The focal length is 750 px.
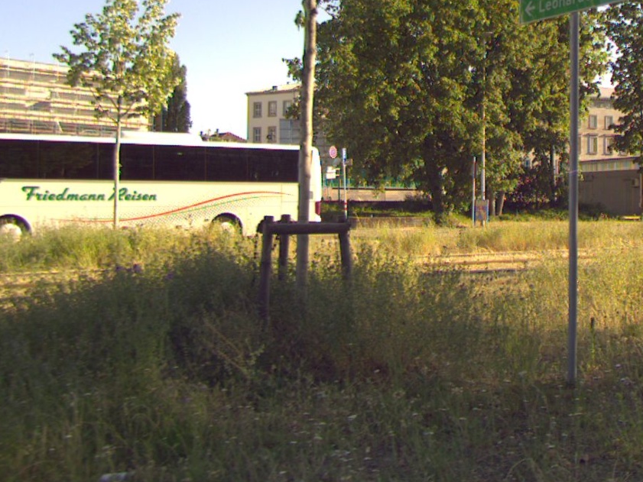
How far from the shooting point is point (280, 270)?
6101 mm

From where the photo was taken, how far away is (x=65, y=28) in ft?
53.7

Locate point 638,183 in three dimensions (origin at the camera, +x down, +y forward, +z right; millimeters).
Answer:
(-3862, 51726, 22911)

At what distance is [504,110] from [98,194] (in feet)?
79.7

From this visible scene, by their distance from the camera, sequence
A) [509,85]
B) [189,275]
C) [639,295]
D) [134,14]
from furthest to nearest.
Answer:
[509,85]
[134,14]
[639,295]
[189,275]

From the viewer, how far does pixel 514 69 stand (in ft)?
131

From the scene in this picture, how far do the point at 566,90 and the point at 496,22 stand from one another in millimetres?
10513

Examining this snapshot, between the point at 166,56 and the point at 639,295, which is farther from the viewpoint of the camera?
the point at 166,56

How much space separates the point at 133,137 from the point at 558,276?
58.0ft

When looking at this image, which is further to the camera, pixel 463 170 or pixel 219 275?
pixel 463 170

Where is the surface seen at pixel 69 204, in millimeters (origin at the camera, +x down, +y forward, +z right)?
(-1087, 23437, -7234)

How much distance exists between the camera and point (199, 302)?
5690 mm

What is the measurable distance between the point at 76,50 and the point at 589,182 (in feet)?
161

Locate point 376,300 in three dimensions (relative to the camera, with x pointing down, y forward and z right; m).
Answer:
(0.40, 5.35, 0.40)

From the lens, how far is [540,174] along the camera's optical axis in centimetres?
4301

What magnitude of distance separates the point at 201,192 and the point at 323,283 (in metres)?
19.6

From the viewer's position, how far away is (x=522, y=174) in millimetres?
45814

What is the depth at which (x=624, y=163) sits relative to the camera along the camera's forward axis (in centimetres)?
5342

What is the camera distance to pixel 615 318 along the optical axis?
24.1 ft

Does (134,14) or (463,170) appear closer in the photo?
(134,14)

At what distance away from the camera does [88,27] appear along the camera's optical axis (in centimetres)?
1625

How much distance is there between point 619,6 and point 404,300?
2337mm

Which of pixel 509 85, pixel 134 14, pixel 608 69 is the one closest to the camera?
pixel 134 14
